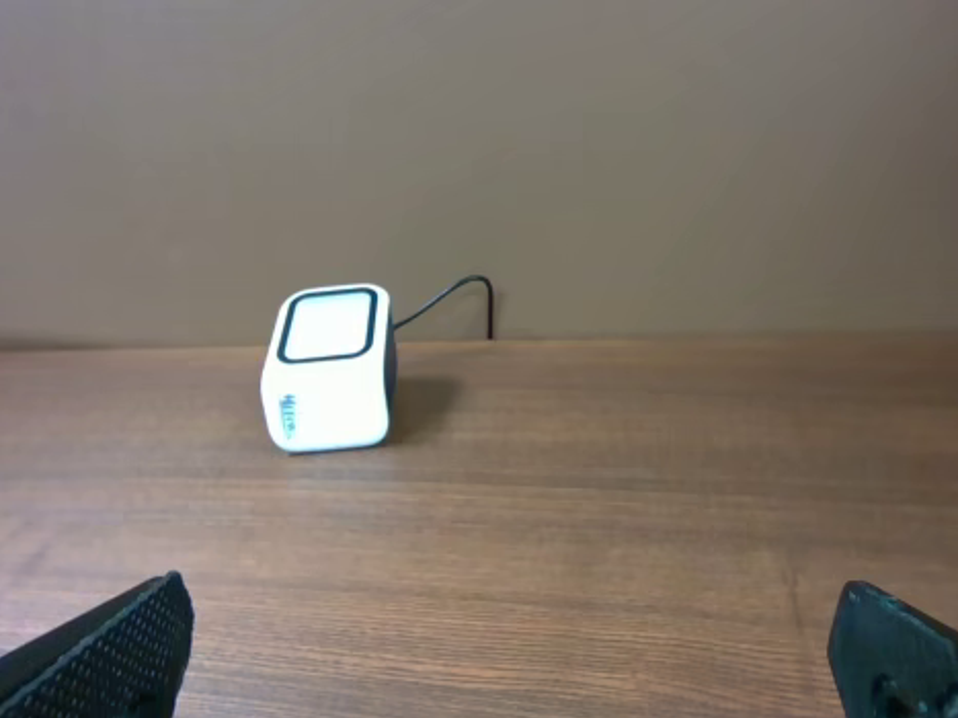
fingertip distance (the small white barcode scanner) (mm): 404
